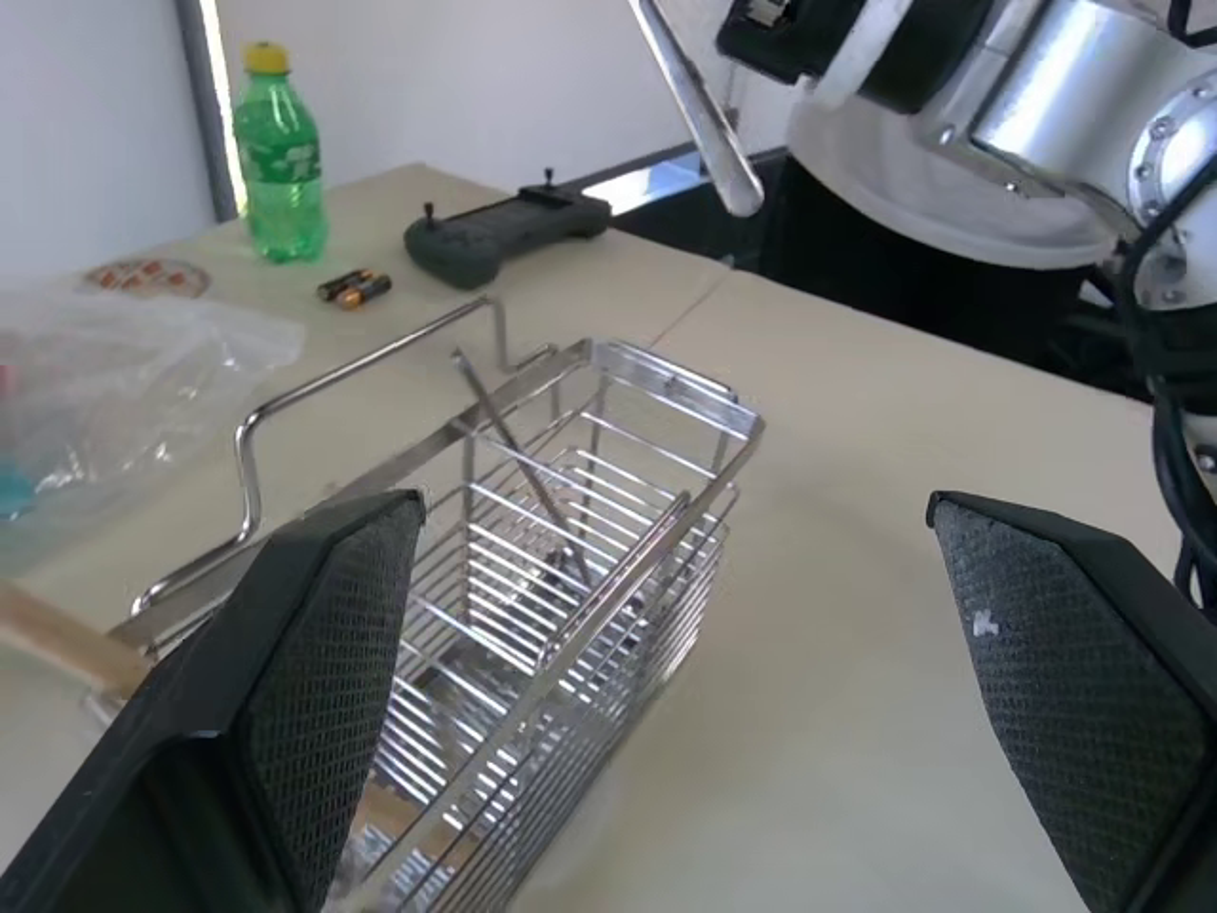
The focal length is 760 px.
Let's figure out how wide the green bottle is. Roughly 5.8 cm
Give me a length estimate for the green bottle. Roughly 16.0 cm
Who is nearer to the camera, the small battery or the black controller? The small battery
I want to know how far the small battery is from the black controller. Roughly 16.6 cm
